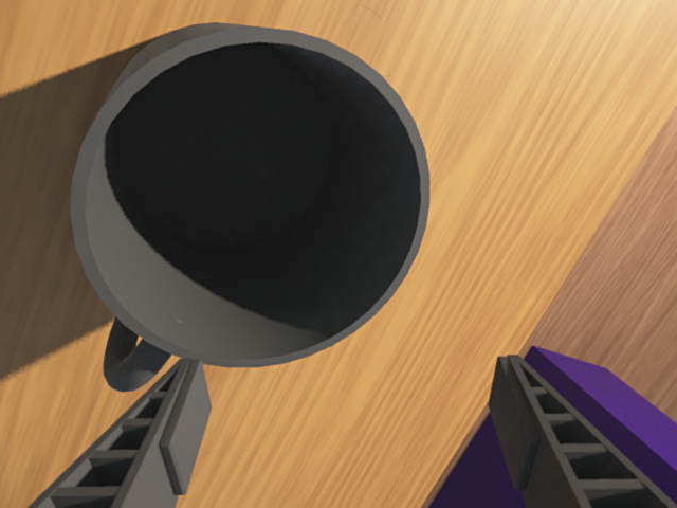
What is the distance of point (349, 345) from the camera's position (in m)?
0.27

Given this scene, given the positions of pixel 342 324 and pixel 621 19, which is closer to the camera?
pixel 342 324

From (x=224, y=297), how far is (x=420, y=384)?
16.7cm

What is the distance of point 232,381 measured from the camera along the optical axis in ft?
0.84

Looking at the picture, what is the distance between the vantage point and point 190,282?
0.18 meters

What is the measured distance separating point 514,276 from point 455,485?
136.4 cm

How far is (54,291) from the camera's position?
0.684 feet

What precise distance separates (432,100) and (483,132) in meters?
0.04

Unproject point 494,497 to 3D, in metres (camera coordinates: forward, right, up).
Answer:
(1.323, 0.423, -0.660)

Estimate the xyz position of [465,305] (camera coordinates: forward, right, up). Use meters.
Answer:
(0.285, 0.074, -0.030)

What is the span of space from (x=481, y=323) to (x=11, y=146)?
0.810 ft

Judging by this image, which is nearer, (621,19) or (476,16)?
(476,16)

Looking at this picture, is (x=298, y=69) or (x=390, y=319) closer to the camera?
(x=298, y=69)

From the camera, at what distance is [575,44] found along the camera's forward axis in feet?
0.78

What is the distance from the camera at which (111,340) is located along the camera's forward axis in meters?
0.18

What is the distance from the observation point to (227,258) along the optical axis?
0.21m

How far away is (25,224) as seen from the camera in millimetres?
195
